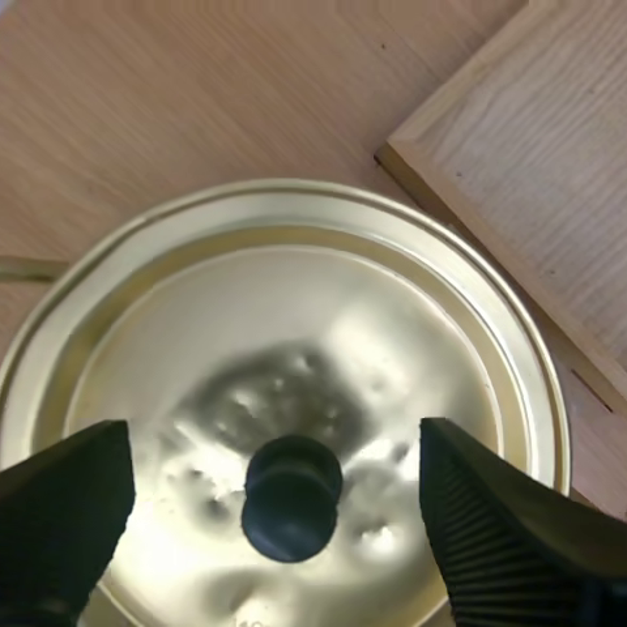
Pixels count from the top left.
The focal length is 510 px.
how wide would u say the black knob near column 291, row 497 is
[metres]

roughly 0.021 metres

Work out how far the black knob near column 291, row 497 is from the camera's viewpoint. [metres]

roughly 0.113 metres

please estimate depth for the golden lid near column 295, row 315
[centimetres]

roughly 14.9 centimetres

